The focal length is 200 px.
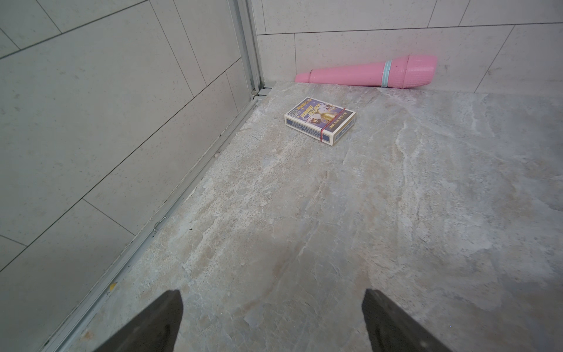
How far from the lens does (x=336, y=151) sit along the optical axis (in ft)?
0.856

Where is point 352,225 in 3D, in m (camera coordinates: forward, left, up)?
(0.196, -0.078, -0.038)

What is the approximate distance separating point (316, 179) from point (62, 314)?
32.7 centimetres

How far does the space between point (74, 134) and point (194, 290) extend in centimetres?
19.7

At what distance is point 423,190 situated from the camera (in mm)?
206

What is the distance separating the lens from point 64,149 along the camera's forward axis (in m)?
0.200

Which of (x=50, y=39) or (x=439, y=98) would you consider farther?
(x=439, y=98)

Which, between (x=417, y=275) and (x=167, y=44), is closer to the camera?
(x=417, y=275)

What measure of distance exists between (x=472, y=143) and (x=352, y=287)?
222 mm

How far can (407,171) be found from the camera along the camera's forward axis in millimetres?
224

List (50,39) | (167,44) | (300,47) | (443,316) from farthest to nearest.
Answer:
(300,47), (167,44), (50,39), (443,316)

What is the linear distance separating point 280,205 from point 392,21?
0.316 metres

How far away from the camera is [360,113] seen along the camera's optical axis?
29.9 centimetres

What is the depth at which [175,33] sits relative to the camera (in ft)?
0.914

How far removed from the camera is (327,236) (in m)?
0.193

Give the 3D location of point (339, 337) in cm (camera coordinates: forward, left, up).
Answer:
(14.6, -5.0, -10.6)

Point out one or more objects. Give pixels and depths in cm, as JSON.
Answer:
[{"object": "pink toy microphone", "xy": [374, 72], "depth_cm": 32.5}, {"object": "card box", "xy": [320, 120], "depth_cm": 27.8}]

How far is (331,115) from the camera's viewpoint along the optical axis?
281 mm
